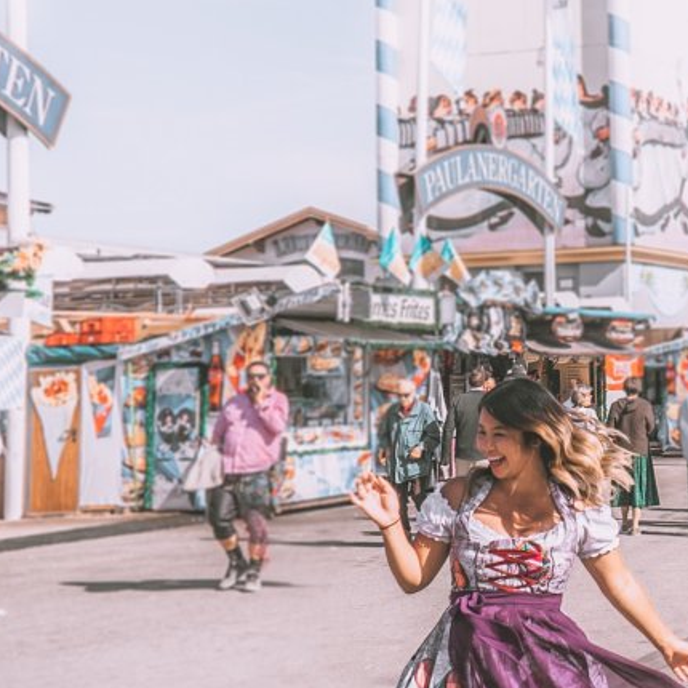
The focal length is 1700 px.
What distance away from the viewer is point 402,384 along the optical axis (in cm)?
1585

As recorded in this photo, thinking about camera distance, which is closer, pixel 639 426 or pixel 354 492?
pixel 354 492

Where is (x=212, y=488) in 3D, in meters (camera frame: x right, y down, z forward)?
(-1.03, 1.13, 13.77)

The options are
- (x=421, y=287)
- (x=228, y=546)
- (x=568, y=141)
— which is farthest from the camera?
(x=568, y=141)

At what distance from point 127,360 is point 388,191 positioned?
25.3m

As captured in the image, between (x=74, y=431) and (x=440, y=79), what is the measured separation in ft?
85.8

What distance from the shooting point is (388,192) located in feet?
151

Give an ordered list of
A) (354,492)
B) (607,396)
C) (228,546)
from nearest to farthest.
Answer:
(354,492)
(228,546)
(607,396)

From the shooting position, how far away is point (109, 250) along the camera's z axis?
3584 cm

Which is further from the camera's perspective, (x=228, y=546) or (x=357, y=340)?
(x=357, y=340)

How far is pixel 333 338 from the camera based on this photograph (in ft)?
72.8

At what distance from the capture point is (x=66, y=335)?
74.1ft

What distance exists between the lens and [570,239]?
1764 inches

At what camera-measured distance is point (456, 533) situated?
4.87 meters

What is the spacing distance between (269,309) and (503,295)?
6618 mm

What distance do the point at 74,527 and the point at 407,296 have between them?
20.0 feet

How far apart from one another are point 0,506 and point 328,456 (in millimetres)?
4401

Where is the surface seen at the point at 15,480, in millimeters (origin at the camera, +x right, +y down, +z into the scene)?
(-3789, 1563, 20422)

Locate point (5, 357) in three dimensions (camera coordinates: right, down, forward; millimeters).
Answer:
(-2969, 104, 15440)

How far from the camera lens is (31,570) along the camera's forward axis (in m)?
15.7

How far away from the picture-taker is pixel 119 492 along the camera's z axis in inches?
847

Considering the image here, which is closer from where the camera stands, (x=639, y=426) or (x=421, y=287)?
(x=639, y=426)

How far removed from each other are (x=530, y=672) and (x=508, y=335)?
73.8ft
